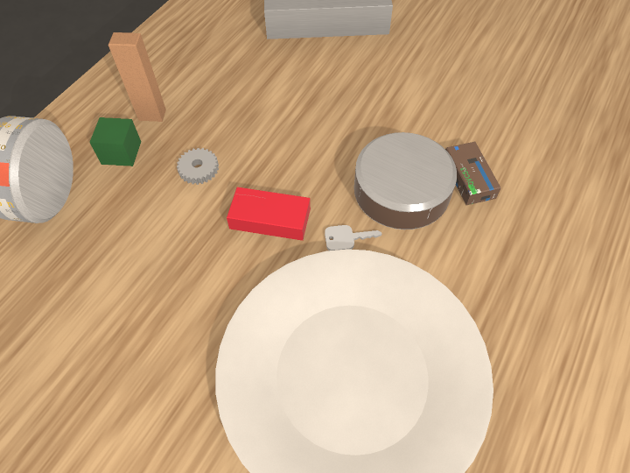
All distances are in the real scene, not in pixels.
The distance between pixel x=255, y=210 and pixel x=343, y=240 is 3.1 in.
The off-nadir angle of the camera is 32°.
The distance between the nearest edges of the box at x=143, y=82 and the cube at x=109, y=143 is 1.0 in.
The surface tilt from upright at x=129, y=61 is 0°.
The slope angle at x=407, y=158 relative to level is 0°.
